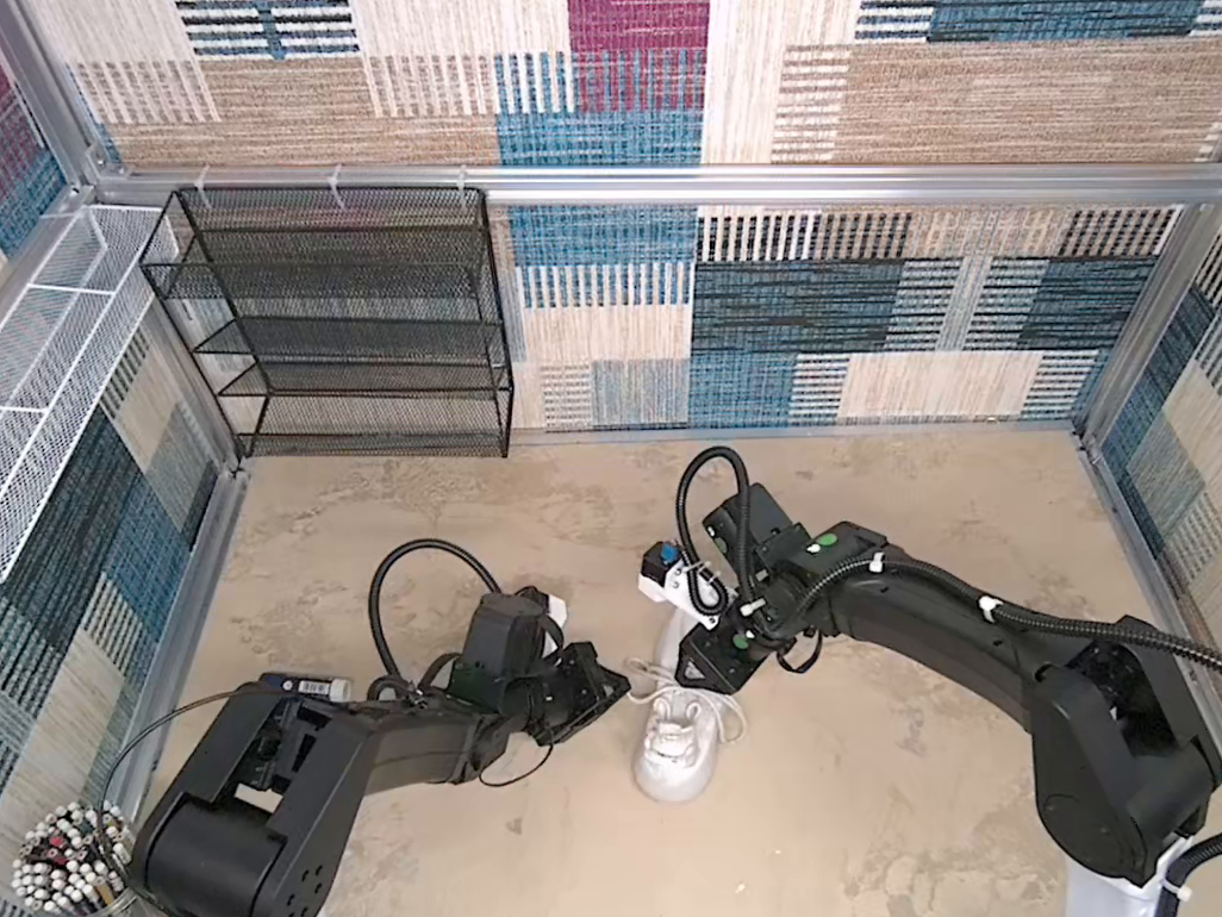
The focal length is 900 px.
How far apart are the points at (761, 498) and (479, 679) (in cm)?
28.4
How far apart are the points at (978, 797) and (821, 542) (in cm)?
38.6
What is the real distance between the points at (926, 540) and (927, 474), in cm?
12.4
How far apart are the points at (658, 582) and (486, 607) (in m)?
0.165
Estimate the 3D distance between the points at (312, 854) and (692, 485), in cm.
46.6
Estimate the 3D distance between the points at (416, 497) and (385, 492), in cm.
4.2
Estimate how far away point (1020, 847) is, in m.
0.878
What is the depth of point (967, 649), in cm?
57.5
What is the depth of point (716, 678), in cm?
80.6
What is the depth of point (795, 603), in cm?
68.0
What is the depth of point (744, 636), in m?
0.793
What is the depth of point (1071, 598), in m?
1.054
